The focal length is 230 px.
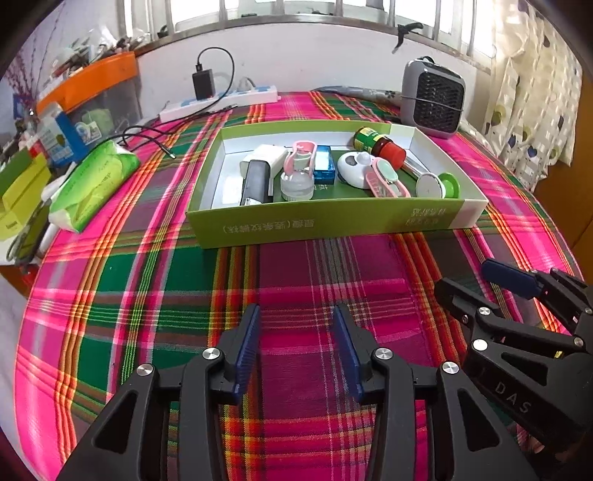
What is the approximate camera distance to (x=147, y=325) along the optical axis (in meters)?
0.120

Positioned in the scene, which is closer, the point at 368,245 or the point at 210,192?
the point at 368,245

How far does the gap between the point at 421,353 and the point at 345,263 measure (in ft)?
0.253

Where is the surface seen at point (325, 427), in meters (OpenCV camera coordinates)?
(0.015, 0.087, 0.088)

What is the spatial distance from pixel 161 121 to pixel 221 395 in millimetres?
517

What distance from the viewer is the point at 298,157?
0.169m

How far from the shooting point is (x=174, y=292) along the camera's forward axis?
13.6cm

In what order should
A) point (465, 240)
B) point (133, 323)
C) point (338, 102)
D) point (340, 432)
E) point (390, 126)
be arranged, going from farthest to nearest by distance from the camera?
point (338, 102) → point (390, 126) → point (465, 240) → point (133, 323) → point (340, 432)

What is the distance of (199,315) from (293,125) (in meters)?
0.211

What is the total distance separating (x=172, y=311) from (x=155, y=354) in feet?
0.101

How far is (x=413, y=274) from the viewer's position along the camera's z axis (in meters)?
0.143

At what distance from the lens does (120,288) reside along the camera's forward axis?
5.34 inches

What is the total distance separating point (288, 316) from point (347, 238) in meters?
0.071

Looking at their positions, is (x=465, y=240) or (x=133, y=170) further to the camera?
(x=133, y=170)

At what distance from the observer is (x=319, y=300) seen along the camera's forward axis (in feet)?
0.438

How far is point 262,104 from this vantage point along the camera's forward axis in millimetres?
387

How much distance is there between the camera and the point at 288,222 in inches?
5.63

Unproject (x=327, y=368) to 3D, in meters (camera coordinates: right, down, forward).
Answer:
(0.016, 0.062, 0.108)

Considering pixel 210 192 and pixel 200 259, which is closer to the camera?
pixel 200 259

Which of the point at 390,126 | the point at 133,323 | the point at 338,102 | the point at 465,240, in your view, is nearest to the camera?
the point at 133,323

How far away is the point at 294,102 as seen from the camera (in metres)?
0.391

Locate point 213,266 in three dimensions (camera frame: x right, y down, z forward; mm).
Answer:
(-56, 10, 148)

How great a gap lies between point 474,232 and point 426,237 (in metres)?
0.064
